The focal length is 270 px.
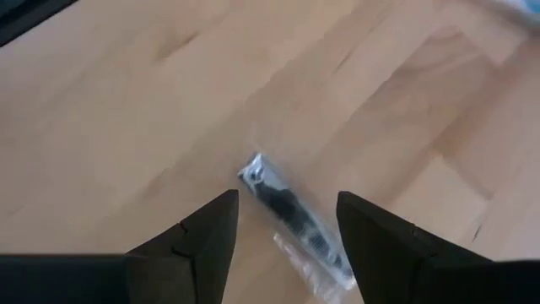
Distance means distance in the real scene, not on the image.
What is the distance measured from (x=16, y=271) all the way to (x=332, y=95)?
148 mm

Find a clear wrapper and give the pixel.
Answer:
(291, 212)

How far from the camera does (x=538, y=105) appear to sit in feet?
0.58

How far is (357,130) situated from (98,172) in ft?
0.45

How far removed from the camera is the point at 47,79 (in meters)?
0.14

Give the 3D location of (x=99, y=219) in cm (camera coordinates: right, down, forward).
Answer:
(-7.9, 3.1, 12.9)

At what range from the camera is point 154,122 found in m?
0.14

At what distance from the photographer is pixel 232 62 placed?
0.15 metres

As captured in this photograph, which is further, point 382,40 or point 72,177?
point 382,40

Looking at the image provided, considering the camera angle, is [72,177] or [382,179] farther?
[382,179]

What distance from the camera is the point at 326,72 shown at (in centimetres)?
15.9

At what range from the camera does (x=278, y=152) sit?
0.15 metres

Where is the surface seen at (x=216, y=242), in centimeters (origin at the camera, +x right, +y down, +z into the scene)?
(-1.4, 2.4, 7.5)

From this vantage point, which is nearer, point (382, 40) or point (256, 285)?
point (256, 285)

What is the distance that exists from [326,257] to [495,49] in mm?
177

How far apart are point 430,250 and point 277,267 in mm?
88

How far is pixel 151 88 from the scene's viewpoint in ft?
0.47

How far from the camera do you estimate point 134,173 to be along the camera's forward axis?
0.14 metres
